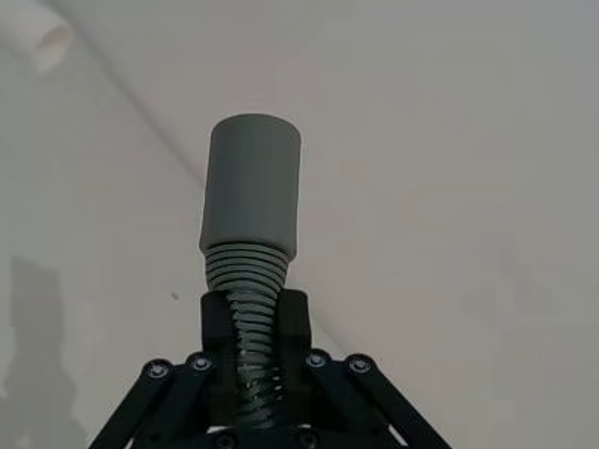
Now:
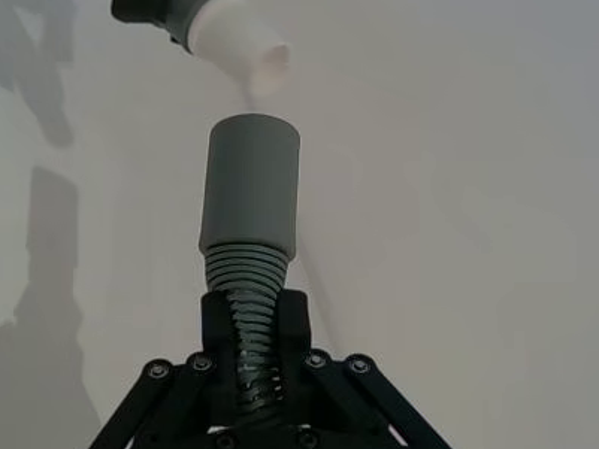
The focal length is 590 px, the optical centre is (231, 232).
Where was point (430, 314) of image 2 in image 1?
[338, 217]
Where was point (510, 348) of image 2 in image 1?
[420, 218]
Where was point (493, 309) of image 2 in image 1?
[391, 189]
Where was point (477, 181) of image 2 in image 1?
[328, 75]
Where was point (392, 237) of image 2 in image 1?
hidden
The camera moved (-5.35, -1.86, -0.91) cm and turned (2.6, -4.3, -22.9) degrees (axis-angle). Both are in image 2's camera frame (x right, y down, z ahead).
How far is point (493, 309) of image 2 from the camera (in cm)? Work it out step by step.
In image 1: (391, 189)
Lens distortion: small
Without the rotation = (391, 189) rotated by (-2.6, 4.3, 22.9) degrees = (437, 290)
Disparity in x = 437 − 493 = -56 px
Pixels from centre = 437 − 231 = 206 px
Depth = (focal length × move right − pixels from centre × move ahead) ÷ disparity = (590 × (-5.35) − 206 × (-0.91)) ÷ (-56) = (-3156.5 − (-187.46)) ÷ (-56) = -2969.04 ÷ (-56) = 53.0 cm
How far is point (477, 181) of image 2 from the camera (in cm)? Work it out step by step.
In image 1: (328, 75)
Lens distortion: small
Without the rotation = (328, 75) rotated by (-2.6, 4.3, 22.9) degrees = (421, 159)
Disparity in x = 421 − 477 = -56 px
Pixels from centre = 421 − 231 = 190 px
Depth = (focal length × move right − pixels from centre × move ahead) ÷ disparity = (590 × (-5.35) − 190 × (-0.91)) ÷ (-56) = (-3156.5 − (-172.9)) ÷ (-56) = -2983.6 ÷ (-56) = 53.3 cm
